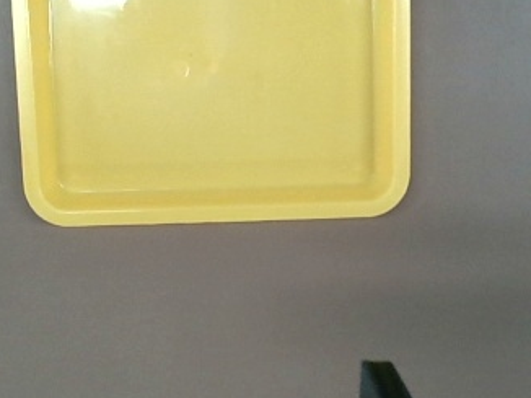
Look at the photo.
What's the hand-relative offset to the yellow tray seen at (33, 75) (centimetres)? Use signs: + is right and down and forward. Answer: [-14.6, -7.4, 38.5]
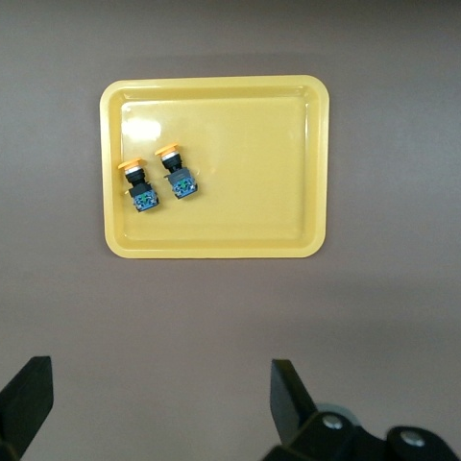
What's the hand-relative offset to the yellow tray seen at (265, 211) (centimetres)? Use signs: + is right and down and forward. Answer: [13.3, -4.2, 42.6]
